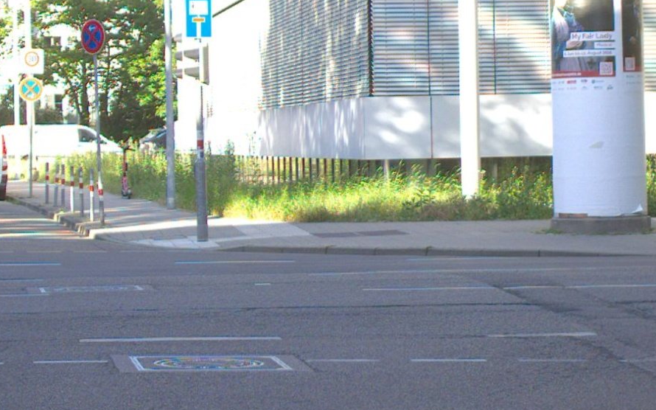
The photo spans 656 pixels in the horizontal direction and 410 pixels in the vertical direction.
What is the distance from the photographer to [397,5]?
47.0m

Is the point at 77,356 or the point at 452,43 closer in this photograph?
the point at 77,356

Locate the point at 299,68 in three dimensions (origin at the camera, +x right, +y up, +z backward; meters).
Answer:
(-0.70, 3.30, -61.69)

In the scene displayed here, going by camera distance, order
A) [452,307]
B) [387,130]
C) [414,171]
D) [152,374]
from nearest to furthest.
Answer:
[152,374] → [452,307] → [414,171] → [387,130]

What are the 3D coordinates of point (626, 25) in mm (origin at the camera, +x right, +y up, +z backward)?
(4269, 2547, -36134)

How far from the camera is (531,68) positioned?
47398 millimetres

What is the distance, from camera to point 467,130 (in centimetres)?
4713

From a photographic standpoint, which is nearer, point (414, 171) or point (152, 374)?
point (152, 374)

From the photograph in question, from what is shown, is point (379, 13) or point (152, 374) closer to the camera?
point (152, 374)

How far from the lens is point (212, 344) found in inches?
725

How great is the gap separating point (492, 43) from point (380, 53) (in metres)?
5.66

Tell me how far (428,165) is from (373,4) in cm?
361

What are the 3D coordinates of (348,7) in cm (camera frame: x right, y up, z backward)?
(43, 412, -5288)

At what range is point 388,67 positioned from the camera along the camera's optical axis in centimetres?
4755

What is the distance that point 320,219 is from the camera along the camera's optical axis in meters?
41.1

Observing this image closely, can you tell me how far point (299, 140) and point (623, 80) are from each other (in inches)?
991

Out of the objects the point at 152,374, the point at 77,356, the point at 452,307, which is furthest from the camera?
the point at 452,307

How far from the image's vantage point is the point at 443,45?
47178 millimetres

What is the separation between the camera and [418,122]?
154 feet

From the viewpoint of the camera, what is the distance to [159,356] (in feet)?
56.8

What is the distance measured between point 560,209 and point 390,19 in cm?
850

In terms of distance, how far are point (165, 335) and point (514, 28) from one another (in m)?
28.9

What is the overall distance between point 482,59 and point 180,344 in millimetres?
29369
